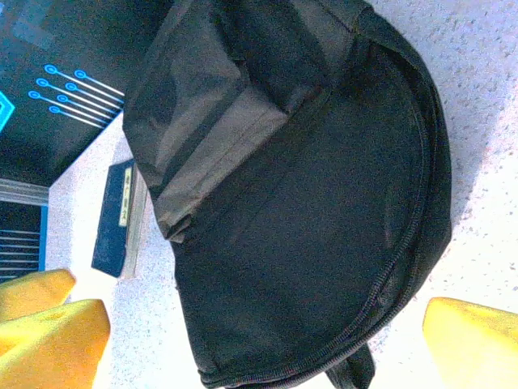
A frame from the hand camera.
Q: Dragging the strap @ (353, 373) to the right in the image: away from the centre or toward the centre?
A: Away from the centre
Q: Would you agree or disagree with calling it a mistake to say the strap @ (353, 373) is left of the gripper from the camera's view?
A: Agree
